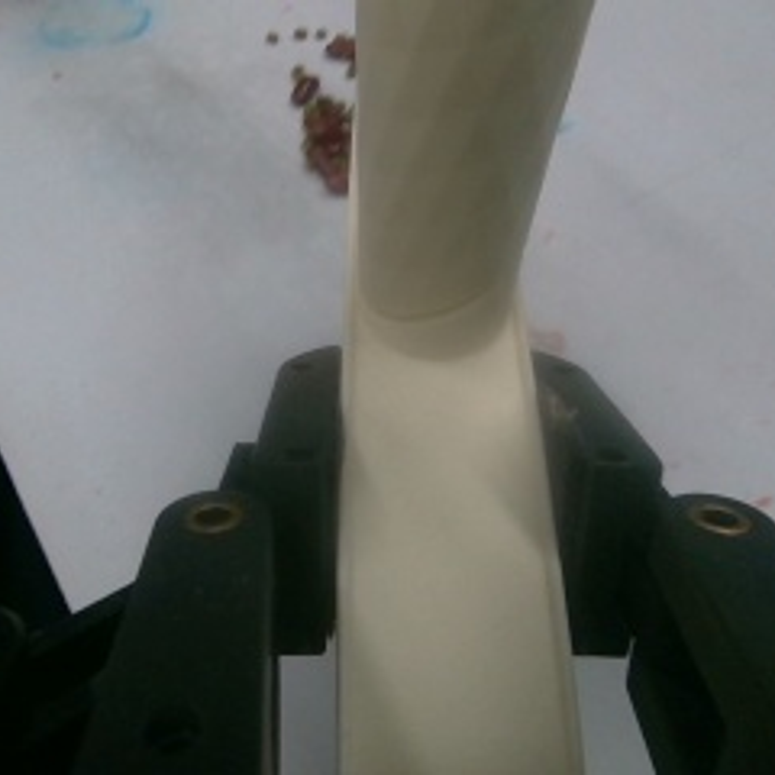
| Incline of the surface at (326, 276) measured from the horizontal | 0° |
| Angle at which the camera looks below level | 57° |
